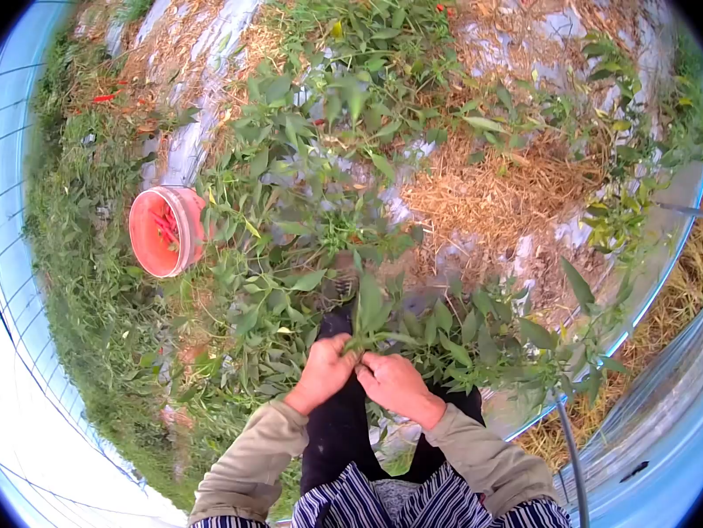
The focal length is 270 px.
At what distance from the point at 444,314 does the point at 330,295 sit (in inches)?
15.52

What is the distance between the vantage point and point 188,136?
842 mm

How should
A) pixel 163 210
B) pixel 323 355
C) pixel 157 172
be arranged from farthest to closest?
pixel 157 172
pixel 163 210
pixel 323 355

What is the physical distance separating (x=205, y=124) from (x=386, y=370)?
1051 millimetres

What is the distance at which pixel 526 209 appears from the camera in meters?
0.681

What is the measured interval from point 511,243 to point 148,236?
4.162 feet

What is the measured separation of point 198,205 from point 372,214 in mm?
553

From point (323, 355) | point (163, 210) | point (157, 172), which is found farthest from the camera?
point (157, 172)

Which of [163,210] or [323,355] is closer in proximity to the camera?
[323,355]

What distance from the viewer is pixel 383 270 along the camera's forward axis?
2.848 feet

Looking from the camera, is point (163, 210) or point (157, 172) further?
point (157, 172)

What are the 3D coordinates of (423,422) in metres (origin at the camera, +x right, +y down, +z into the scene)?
(0.090, 0.195, 0.283)

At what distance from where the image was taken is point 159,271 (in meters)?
0.764

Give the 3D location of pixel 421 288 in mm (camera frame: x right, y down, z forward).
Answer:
(234, 82, 880)

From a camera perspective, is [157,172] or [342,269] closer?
[342,269]

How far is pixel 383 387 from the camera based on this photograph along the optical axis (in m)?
0.314

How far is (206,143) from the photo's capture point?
88.0cm

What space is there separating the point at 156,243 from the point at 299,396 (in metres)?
0.853

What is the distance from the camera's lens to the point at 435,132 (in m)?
0.614

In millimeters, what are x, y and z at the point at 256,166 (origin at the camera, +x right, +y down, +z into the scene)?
(-223, -230, 575)

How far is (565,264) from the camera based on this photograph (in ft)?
0.715

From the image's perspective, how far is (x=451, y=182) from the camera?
2.407 ft

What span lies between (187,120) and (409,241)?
93.0cm
